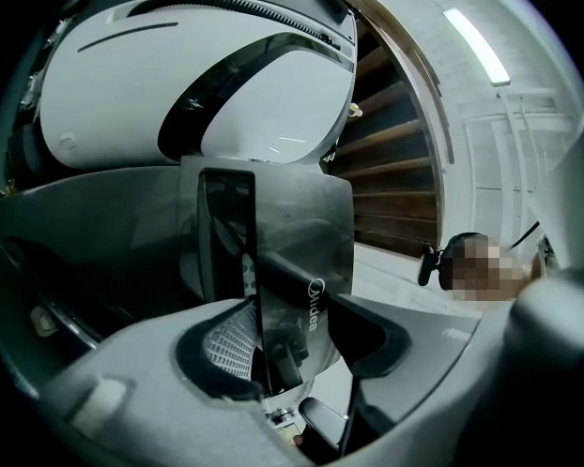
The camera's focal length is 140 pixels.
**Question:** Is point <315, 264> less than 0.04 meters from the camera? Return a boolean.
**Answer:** False

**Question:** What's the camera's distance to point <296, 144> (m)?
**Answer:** I'd say 0.350 meters.

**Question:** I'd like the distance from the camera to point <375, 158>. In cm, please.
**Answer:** Roughly 109.7 centimeters from the viewpoint.

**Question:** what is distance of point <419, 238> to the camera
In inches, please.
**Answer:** 45.7 inches, roughly.

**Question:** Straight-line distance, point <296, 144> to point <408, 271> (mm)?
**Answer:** Around 1674 millimeters.

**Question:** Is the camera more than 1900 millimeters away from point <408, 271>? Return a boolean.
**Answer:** False

